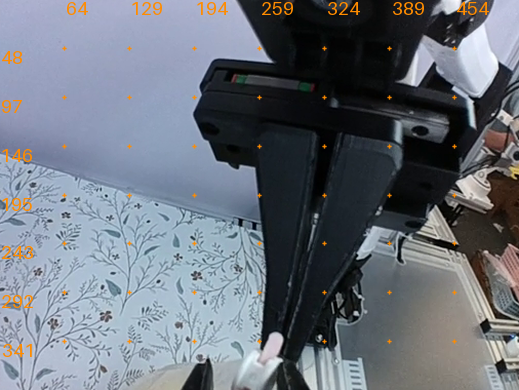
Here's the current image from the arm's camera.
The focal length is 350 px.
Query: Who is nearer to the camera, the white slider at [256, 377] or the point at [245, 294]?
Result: the white slider at [256, 377]
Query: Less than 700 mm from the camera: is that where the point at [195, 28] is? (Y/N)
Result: Y
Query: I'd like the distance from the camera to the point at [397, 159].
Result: 97 mm
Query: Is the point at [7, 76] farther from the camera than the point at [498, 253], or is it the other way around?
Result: the point at [498, 253]
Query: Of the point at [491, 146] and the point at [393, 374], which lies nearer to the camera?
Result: the point at [393, 374]
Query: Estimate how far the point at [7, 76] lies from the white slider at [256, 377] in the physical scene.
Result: 723 mm
